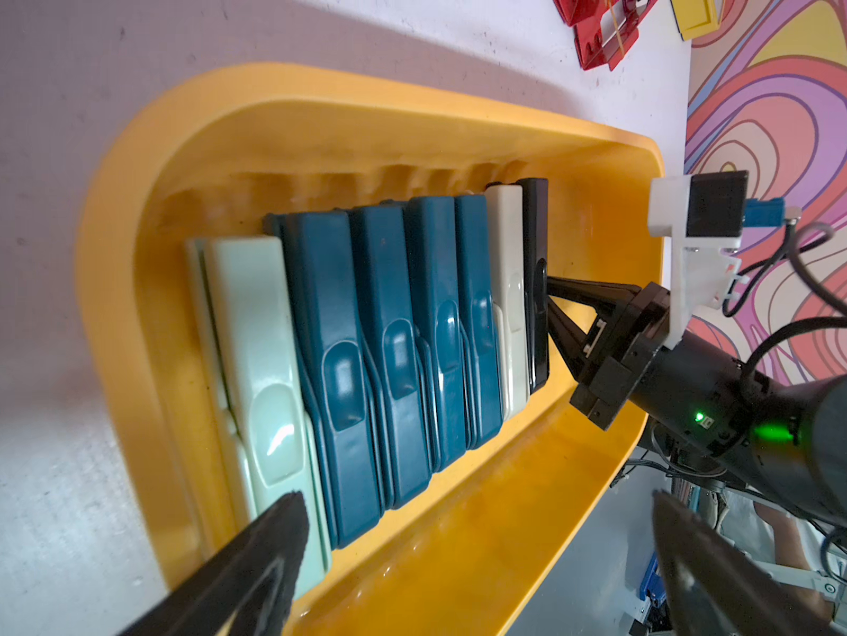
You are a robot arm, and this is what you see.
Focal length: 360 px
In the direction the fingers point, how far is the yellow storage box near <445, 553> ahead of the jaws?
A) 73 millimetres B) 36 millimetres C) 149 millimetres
A) 73 millimetres
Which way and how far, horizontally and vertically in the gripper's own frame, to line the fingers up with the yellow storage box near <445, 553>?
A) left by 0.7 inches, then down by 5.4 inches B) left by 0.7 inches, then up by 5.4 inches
A) left by 0.7 inches, then down by 5.4 inches
